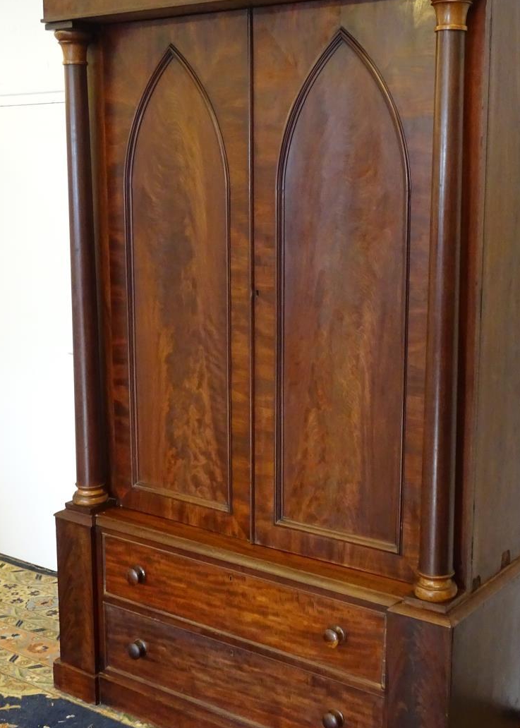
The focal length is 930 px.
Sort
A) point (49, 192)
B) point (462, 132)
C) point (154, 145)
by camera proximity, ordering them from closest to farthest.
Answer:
point (462, 132)
point (154, 145)
point (49, 192)

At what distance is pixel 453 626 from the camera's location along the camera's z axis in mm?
2013

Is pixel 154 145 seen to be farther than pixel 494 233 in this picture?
Yes

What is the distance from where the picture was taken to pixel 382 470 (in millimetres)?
2169

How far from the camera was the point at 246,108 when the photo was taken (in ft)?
7.43

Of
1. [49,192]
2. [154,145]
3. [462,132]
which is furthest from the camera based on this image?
[49,192]

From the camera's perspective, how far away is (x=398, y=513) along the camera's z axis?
216 cm

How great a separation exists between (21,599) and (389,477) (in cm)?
183

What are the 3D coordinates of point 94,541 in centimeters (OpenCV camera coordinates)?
(-47, 51, 268)

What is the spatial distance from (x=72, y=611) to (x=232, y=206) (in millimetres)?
1295

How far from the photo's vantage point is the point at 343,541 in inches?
88.7

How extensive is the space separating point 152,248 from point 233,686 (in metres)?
1.18

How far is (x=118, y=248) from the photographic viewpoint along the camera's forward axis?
8.51ft

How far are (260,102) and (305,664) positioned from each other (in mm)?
1373

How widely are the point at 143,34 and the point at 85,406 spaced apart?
3.32ft

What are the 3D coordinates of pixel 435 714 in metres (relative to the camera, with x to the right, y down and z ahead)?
(0.39, 0.79, 2.06)

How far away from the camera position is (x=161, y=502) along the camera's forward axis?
262cm

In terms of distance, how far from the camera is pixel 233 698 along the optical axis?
245 centimetres

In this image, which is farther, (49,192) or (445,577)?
(49,192)

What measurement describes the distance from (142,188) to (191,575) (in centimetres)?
104

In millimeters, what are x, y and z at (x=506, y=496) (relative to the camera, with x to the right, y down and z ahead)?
(608, 326, 2264)

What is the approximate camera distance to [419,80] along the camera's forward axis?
1985mm

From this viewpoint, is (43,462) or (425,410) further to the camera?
(43,462)
